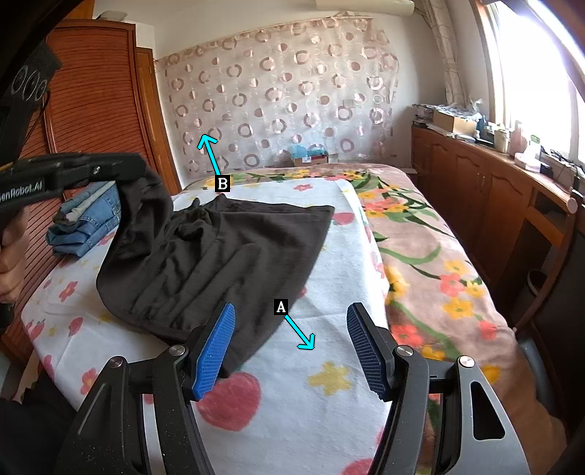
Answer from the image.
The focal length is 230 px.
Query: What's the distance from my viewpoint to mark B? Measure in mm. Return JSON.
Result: {"result_mm": 2217}
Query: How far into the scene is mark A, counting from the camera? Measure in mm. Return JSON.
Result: {"result_mm": 147}
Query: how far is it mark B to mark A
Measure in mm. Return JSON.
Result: {"result_mm": 2630}
